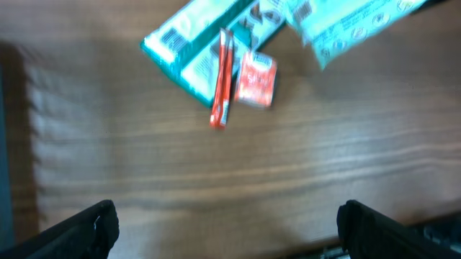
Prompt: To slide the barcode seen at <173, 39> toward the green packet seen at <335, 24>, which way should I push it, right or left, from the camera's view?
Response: right

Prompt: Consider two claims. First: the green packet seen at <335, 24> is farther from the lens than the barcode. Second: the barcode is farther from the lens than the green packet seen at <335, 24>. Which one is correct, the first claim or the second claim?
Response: the second claim

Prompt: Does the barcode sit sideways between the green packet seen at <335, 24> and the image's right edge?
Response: no

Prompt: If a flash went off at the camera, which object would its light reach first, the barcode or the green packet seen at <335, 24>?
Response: the green packet

